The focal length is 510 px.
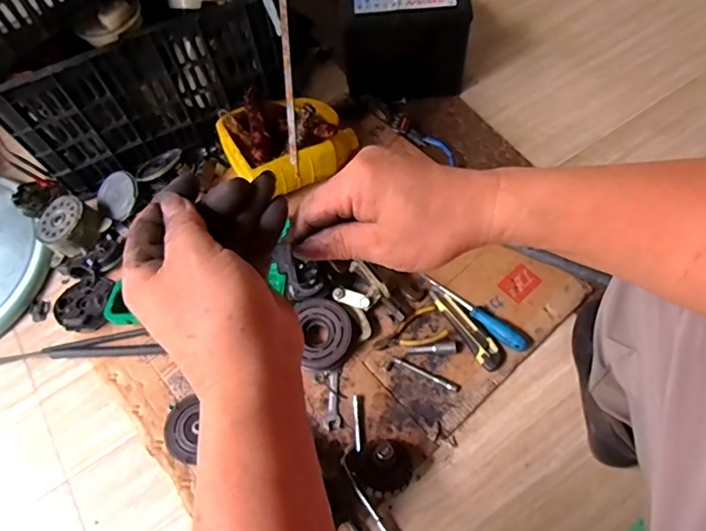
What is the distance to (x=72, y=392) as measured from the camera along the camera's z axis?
0.853m

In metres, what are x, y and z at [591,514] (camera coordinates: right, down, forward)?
(0.330, 0.345, 0.707)

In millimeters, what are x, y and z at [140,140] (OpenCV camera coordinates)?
(-408, -240, 979)

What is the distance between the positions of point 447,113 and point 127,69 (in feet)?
1.988

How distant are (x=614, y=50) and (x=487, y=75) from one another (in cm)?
27.0

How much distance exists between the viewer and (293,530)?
221 millimetres

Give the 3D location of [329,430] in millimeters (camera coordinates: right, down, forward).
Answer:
(-36, 247, 766)

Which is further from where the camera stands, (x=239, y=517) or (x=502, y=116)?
(x=502, y=116)

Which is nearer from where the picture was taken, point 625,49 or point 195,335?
point 195,335

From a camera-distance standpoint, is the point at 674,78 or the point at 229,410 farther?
the point at 674,78

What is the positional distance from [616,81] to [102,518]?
48.40 inches

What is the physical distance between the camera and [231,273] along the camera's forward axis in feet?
0.793

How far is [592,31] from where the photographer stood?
1.130 metres

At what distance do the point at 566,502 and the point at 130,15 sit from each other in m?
1.044

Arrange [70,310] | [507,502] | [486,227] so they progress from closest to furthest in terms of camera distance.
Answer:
[486,227]
[507,502]
[70,310]

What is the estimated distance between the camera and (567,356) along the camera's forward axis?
0.792 meters

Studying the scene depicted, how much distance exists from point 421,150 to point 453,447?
553 mm

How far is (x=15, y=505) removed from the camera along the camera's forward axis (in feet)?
4.633

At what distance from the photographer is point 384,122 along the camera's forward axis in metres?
1.029

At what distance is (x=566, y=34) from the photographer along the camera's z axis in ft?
3.719

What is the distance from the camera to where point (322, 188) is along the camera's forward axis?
11.85 inches

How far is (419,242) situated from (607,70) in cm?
100.6

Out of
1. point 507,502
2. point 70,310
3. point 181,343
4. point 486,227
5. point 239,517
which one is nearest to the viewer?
point 239,517
